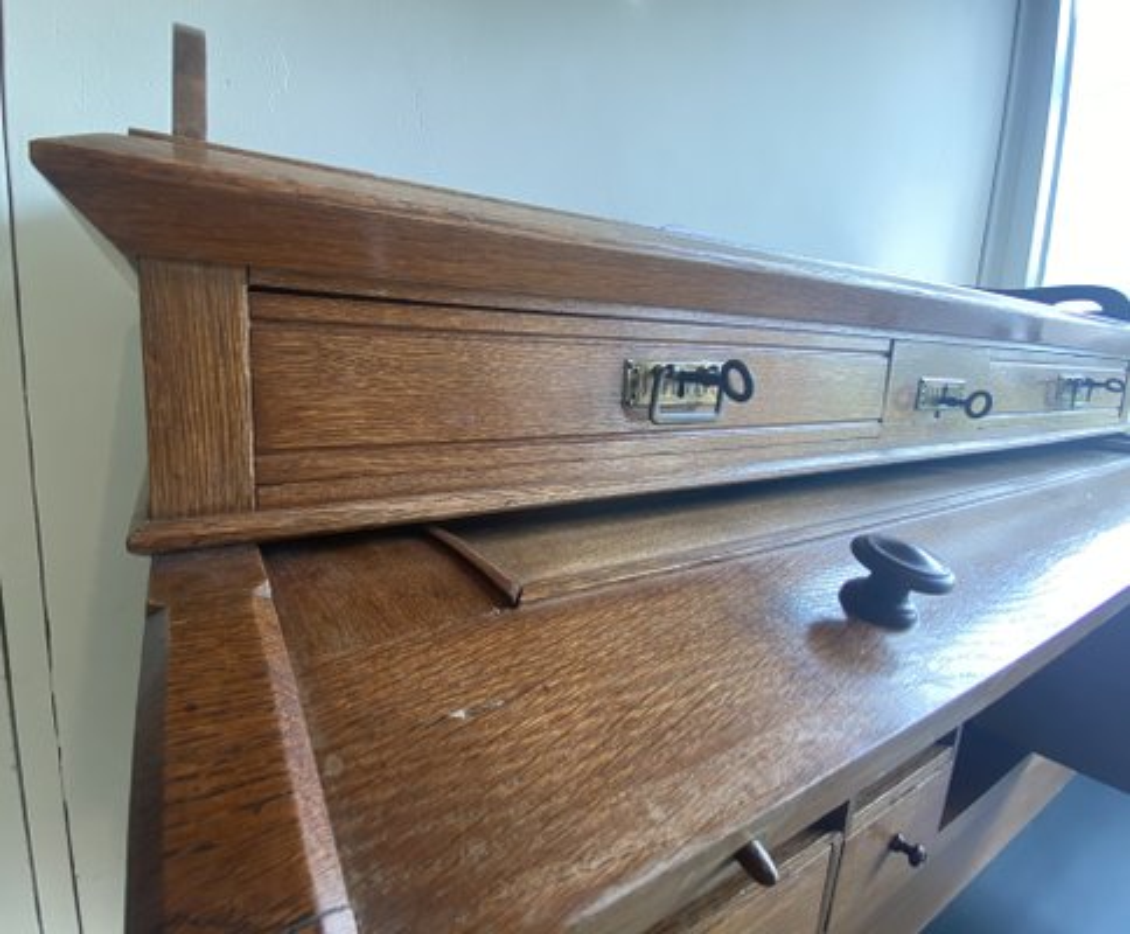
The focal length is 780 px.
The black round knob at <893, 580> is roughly 4 centimetres across.
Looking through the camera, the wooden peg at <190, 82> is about 43 centimetres away.
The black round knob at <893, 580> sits 35 centimetres from the camera.
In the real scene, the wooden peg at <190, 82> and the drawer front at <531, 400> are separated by 26 centimetres, point to point.
